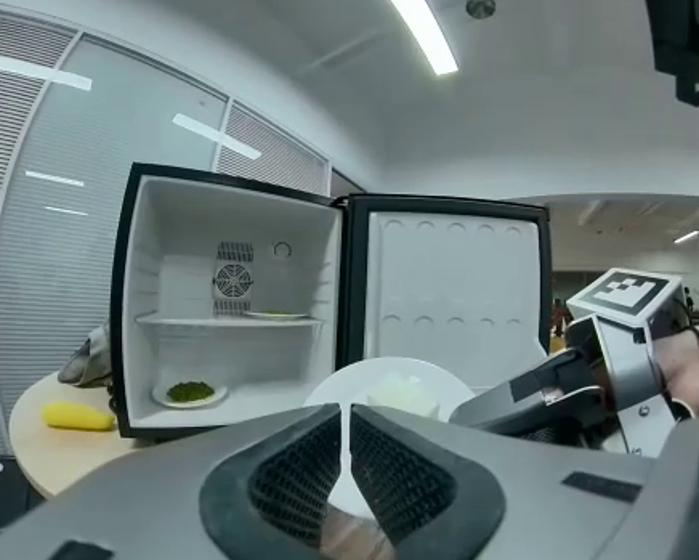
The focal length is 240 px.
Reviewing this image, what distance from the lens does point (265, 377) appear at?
582mm

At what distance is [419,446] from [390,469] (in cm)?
2.0

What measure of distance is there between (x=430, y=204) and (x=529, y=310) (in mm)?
280

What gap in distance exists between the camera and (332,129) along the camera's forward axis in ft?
7.37

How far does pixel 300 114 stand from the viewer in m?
1.94

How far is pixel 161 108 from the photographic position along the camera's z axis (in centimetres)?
106.5

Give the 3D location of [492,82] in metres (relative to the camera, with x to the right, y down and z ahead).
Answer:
(1.644, -2.239, 2.080)

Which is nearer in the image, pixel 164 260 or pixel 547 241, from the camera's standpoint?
pixel 547 241

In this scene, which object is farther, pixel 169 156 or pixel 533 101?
pixel 533 101

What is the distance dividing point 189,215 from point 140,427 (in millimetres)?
440

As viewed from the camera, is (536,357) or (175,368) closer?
(536,357)

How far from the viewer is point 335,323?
18.52 inches

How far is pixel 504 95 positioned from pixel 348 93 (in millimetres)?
1742

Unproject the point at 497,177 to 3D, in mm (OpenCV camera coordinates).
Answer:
(1549, -1069, 2207)

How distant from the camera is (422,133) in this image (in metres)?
2.72

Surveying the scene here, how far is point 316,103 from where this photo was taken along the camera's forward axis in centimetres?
205.4

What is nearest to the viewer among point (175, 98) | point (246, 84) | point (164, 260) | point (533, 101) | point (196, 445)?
point (196, 445)

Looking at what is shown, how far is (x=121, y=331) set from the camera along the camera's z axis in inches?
11.22

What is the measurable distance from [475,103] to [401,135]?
3.297 feet

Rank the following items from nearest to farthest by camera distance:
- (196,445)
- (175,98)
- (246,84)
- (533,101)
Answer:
(196,445) → (175,98) → (246,84) → (533,101)

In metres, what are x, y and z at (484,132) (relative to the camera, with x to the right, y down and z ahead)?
(1.498, -1.622, 2.242)

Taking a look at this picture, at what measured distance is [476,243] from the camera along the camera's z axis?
431 millimetres

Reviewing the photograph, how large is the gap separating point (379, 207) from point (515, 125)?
9.021ft
